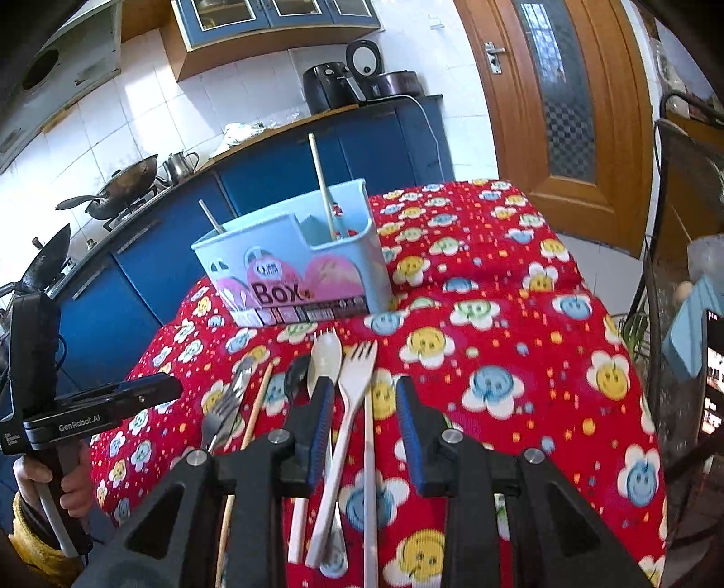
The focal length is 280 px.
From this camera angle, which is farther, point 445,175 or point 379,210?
point 445,175

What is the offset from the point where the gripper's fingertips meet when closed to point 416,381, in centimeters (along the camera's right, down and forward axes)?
(3.5, 0.9, 5.2)

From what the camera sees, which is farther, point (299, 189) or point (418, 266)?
point (299, 189)

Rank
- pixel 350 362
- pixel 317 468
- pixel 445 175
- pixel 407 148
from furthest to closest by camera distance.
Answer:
pixel 445 175 > pixel 407 148 > pixel 350 362 > pixel 317 468

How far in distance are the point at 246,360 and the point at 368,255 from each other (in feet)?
0.493

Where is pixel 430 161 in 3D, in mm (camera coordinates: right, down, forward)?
(355, -801, 1266)

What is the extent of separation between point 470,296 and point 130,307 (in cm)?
83.7

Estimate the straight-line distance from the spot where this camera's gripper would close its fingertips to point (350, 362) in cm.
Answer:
7.0

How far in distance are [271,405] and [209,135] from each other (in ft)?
4.334

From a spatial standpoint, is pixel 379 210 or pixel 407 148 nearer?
pixel 379 210

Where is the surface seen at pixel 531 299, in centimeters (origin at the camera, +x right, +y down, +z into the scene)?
(14.0, -1.2, 20.1)

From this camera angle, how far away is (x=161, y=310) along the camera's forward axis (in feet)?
2.174

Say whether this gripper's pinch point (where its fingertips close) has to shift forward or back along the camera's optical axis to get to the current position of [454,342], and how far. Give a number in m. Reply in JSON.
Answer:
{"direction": "forward", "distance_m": 0.066}

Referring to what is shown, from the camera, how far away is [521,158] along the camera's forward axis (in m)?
1.073

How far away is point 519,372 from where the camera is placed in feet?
0.521

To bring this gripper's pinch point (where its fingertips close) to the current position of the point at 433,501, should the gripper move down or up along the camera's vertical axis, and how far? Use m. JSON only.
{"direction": "down", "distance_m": 0.061}

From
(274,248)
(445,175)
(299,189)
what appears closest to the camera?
(274,248)

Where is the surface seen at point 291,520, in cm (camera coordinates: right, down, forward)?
(-4.2, 12.1, 12.6)

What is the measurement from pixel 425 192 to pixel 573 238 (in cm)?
123.2

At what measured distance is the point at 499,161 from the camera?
116.7cm

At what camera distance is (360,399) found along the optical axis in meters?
0.179

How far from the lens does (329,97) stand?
0.961 m

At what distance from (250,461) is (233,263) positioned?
22.2cm

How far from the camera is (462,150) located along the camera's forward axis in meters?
1.301

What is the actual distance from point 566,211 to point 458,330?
4.583 feet

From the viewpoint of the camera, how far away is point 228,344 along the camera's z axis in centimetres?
28.1

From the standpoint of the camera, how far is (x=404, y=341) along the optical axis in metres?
0.211
